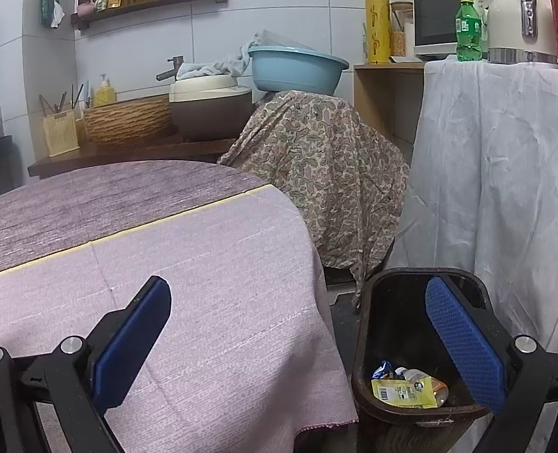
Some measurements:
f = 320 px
Give me the range from the camera to the surface at (x=247, y=257). Use centimeters.
33.3
what depth is the bin @ (x=407, y=417) at
Use centimeters.
29.8
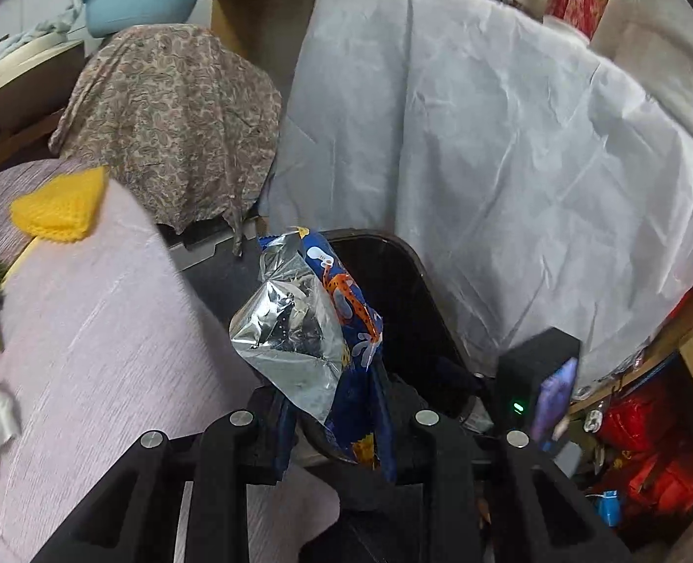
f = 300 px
Give me the range from the camera to the surface at (x=520, y=229). Use centimeters.
29.9
what depth is the table @ (x=103, y=328) at
Use centimeters.
12.7
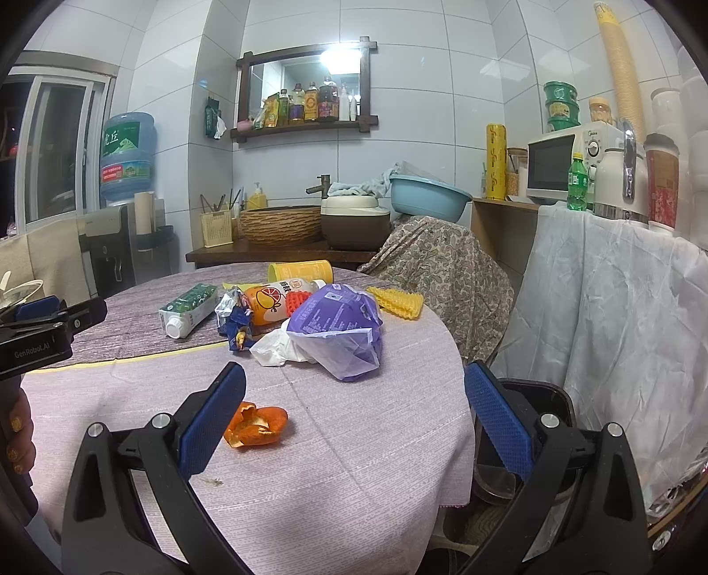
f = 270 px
Give me the range from the camera to the orange peel @ (x=257, y=426). Use centimeters.
19.5
what depth is the round table @ (x=354, y=478) at
Use centimeters.
17.6
